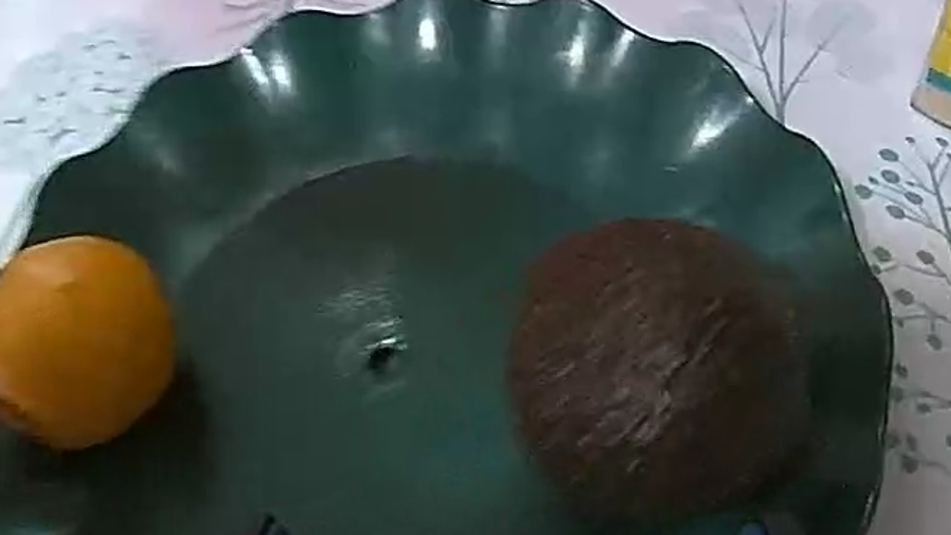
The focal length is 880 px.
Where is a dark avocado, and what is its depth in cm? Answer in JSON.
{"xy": [652, 367], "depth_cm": 15.4}
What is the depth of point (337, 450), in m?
0.21
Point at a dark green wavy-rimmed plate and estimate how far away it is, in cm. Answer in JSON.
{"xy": [425, 42], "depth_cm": 26.4}
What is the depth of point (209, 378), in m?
0.22
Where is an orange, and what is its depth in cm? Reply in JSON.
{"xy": [72, 339], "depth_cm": 18.6}
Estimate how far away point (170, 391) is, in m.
0.22
